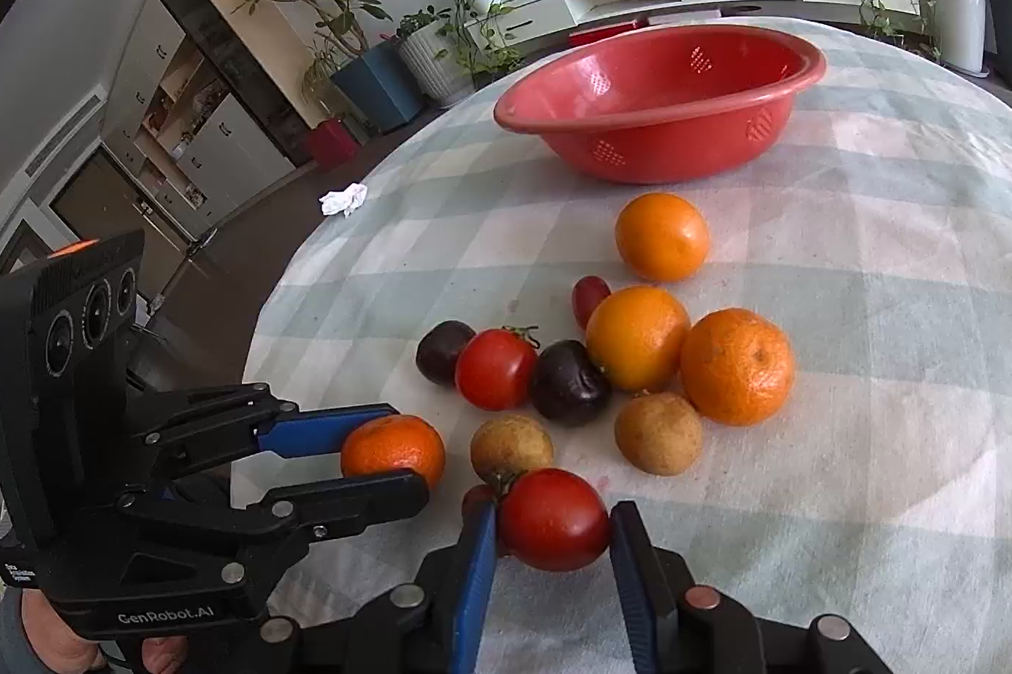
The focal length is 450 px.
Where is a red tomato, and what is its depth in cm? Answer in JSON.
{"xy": [551, 524], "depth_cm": 11.1}
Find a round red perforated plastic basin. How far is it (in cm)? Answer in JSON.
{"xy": [668, 118], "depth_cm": 14.6}
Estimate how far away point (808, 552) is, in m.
0.109
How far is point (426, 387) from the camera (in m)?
0.208
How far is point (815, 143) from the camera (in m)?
0.193
